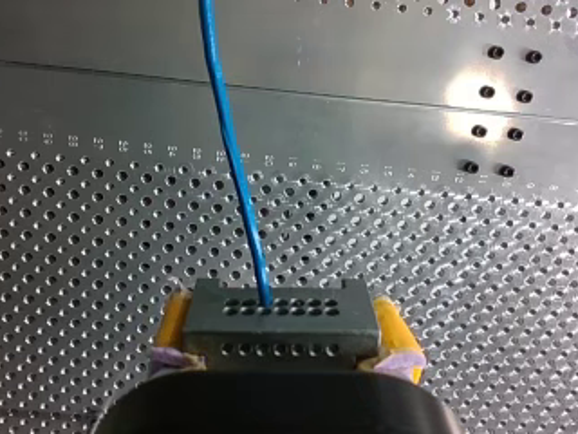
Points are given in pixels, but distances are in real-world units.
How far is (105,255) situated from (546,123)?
38.3cm

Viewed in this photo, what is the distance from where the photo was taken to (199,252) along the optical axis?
470mm

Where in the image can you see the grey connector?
[279, 333]

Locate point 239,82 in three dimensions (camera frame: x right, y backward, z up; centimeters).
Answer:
(-3.9, -43.2, 10.6)

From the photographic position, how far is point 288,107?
439mm

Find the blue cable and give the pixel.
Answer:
(239, 172)

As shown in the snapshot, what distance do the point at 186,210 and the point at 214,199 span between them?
25mm

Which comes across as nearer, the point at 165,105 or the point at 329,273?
the point at 165,105

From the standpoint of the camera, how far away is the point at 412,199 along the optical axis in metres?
0.464

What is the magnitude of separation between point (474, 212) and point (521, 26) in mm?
149

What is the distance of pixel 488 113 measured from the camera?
446 millimetres

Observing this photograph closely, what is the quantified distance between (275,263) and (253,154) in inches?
3.83

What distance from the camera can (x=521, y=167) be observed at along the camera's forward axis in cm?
45.9

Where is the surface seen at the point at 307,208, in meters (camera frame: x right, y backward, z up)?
(0.016, -0.463, 0.007)

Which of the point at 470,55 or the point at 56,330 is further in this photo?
the point at 56,330

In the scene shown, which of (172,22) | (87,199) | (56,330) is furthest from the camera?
(56,330)

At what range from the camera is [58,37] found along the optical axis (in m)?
0.418

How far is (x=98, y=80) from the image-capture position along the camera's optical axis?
1.404ft

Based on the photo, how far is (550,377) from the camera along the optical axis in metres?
0.518
